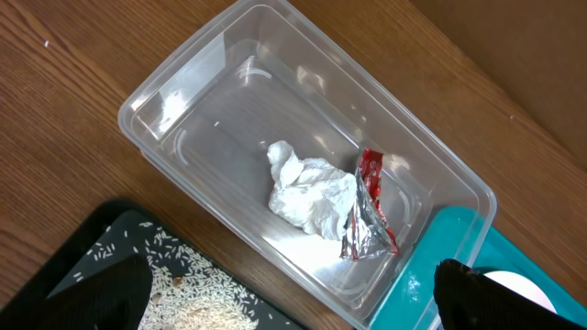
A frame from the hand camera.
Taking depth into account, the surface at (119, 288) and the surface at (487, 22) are 51.1 cm apart.
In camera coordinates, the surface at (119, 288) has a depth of 7.9 cm.
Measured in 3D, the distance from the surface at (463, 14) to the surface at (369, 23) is 13.6 cm.
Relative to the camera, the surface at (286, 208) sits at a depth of 31.1 cm.
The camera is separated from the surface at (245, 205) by 33.4 cm.
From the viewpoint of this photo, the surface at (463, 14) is 42.2 cm away.
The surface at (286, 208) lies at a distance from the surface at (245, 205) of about 5.2 cm.
